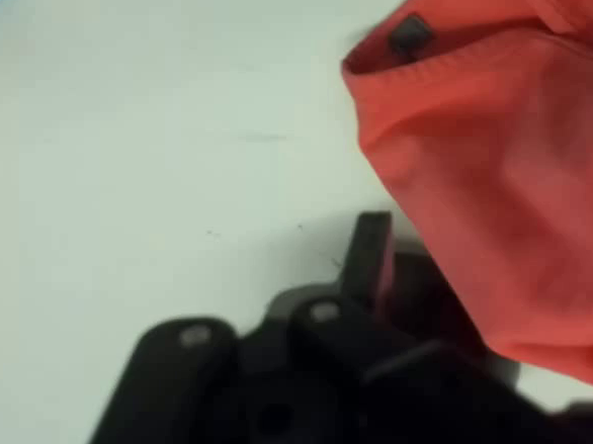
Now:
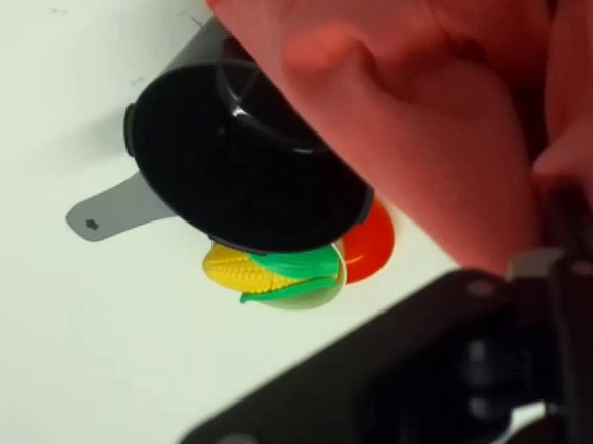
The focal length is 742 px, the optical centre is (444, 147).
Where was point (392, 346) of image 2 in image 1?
on the gripper
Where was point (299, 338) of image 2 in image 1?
out of view
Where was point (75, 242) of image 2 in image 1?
hidden
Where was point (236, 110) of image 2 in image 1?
hidden
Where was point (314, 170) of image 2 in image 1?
hidden
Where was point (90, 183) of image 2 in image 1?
hidden
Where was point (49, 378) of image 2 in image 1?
out of view
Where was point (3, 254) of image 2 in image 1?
hidden
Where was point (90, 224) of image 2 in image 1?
out of view
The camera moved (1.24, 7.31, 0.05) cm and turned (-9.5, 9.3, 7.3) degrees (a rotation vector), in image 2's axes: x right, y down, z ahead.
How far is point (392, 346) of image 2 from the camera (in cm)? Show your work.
Same point in image 1: it moves with the camera, so can't triangulate
Depth by eye ≈ 10.6 cm
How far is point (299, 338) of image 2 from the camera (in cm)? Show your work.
Same point in image 1: out of view, so can't triangulate
Depth by eye ≈ 54.8 cm
